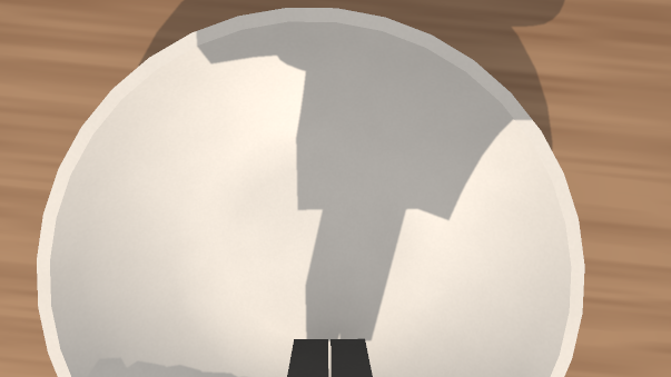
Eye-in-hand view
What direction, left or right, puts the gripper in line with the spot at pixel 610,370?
Right.
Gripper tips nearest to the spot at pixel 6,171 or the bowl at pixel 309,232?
The bowl at pixel 309,232.
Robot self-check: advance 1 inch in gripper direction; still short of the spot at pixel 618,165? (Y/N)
N.
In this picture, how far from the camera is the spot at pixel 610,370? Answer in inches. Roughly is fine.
5 inches.
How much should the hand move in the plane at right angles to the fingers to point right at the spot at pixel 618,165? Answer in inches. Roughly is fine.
Right by 3 inches, then up by 2 inches.
